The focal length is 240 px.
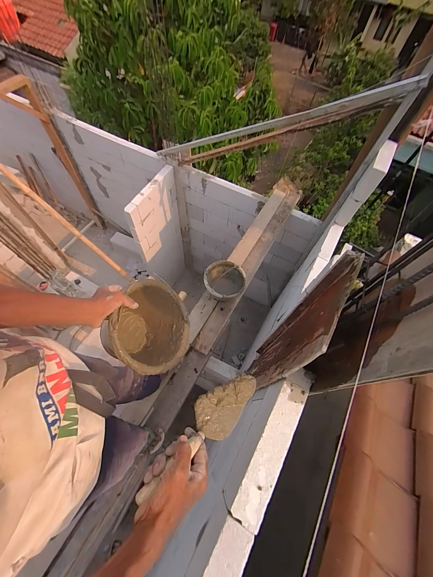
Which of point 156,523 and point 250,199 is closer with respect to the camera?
point 156,523

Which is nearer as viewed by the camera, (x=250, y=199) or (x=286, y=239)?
(x=250, y=199)

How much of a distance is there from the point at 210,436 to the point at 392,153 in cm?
143.7

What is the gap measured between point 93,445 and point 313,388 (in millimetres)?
561

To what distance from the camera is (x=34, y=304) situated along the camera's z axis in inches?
16.60

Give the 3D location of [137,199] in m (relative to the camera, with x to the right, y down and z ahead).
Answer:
(-0.672, -0.764, 2.030)

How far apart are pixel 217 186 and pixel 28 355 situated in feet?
7.15

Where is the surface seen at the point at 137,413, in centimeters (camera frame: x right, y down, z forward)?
(-37.0, 58.7, 111.9)

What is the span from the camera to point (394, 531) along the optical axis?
0.81 m

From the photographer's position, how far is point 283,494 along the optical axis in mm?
1371

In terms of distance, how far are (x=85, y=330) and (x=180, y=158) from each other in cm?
167.2

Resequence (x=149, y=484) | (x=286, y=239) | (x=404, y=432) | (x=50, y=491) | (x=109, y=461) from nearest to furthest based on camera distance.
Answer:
(x=50, y=491)
(x=149, y=484)
(x=109, y=461)
(x=404, y=432)
(x=286, y=239)

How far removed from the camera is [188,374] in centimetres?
137.4

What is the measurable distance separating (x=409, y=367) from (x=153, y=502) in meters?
0.44

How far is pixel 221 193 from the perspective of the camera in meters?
2.24

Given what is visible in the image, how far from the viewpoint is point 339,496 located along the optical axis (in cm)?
82.8

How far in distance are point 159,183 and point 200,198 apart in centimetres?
43.7

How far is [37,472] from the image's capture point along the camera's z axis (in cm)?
27.2

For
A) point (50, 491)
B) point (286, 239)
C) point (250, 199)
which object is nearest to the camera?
point (50, 491)

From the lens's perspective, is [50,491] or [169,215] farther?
[169,215]

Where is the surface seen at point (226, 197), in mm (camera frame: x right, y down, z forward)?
(94, -861, 2246)

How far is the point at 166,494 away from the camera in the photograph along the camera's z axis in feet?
1.12

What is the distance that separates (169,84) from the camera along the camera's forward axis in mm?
2236
